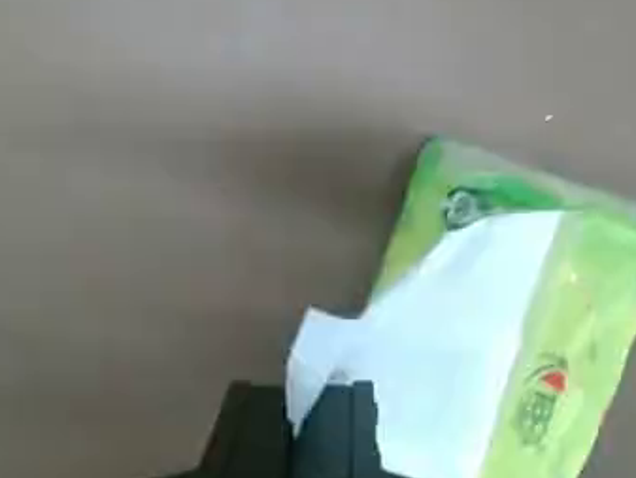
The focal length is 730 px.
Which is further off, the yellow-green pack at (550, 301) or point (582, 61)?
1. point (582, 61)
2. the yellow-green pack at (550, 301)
1
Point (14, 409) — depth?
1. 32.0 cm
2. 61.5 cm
1
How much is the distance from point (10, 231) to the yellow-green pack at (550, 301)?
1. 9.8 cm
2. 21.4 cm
2
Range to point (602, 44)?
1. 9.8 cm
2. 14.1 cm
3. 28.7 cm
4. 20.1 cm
3
